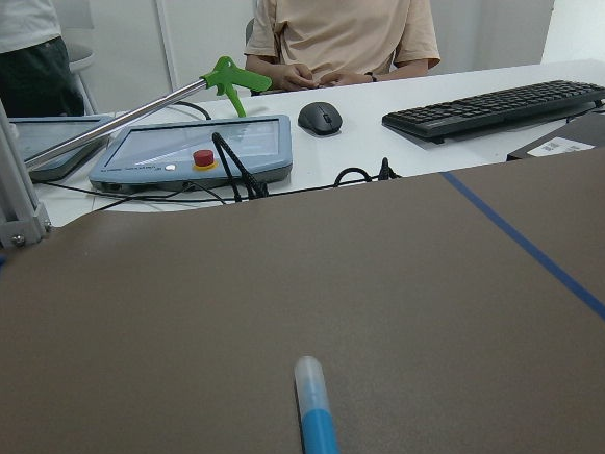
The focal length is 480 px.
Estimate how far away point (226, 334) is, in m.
0.303
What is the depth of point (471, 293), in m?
0.327
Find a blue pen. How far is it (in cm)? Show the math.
Pixel: (321, 448)
Endpoints: (302, 431), (334, 426)
Size in the image = √((334 − 302)² + (431 − 426)²) = 32 px
Actual size ≈ 1.6 cm
Depth = focal length × actual size / size in the image = 480 × 1.6 / 32 = 24.0 cm
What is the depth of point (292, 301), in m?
0.328
